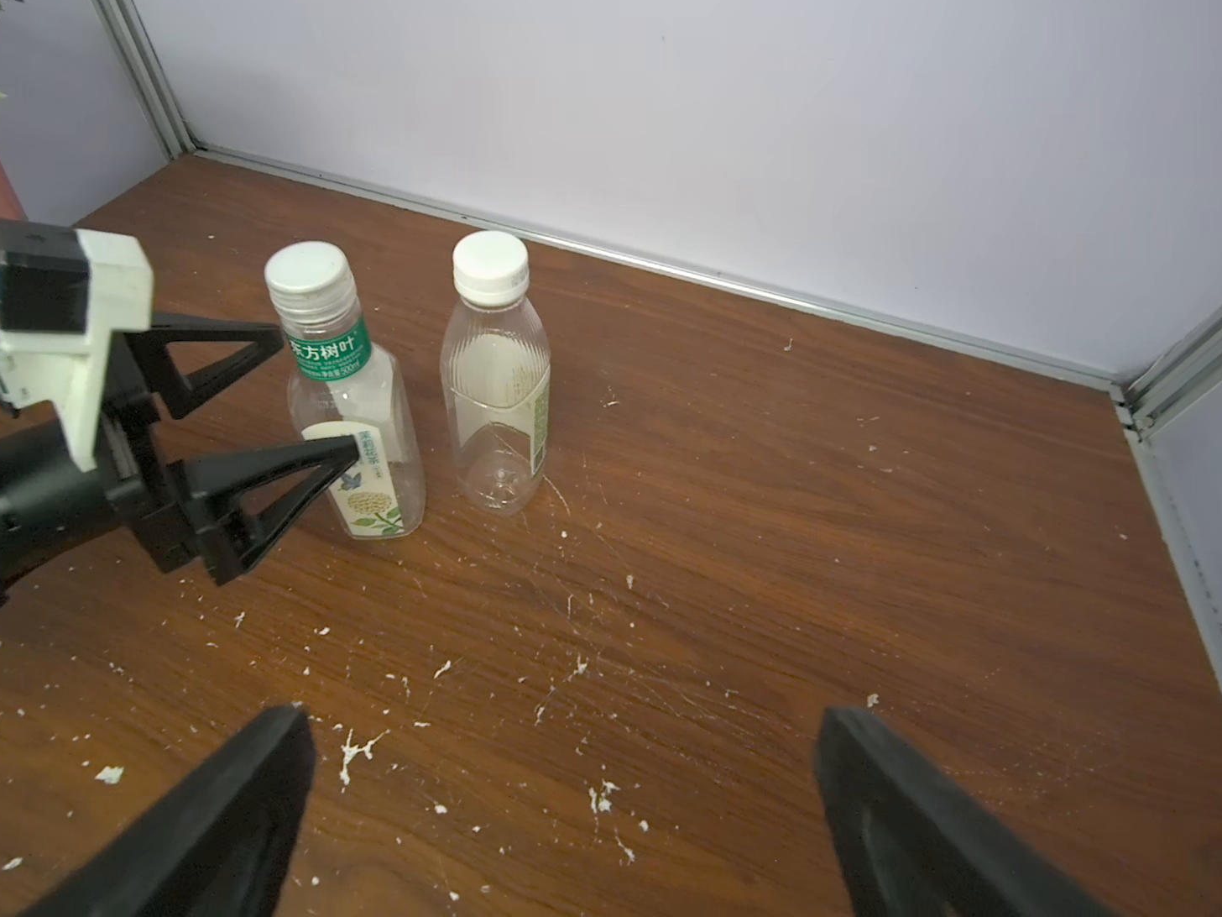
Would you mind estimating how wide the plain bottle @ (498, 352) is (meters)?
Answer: The plain bottle @ (498, 352) is approximately 0.068 meters in width.
